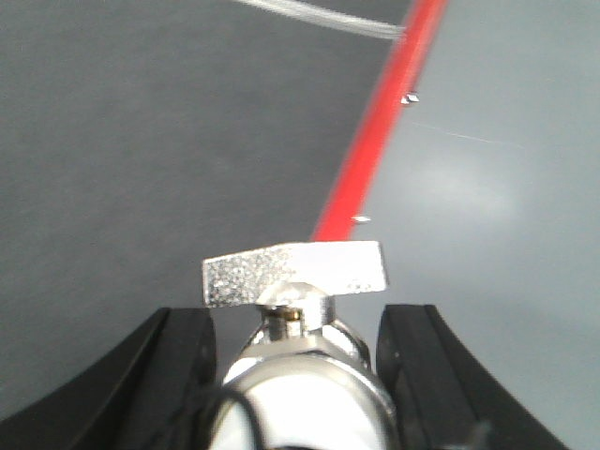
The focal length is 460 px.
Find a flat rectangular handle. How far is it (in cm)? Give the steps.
Location: (295, 272)
Opposite edges: (203, 280), (383, 262)
Apparent size = sqrt((383 - 203)^2 + (280 - 262)^2) = 181 px
Real size: about 5.7 cm
Distance = focal length * real size / apparent size = 460 * 5.7 / 181 = 14.5 cm
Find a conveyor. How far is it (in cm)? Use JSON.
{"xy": [142, 142], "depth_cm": 52.8}
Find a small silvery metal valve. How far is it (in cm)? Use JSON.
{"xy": [299, 367], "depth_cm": 9.5}
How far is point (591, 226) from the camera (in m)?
1.28
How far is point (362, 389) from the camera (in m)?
0.09
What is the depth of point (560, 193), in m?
1.36
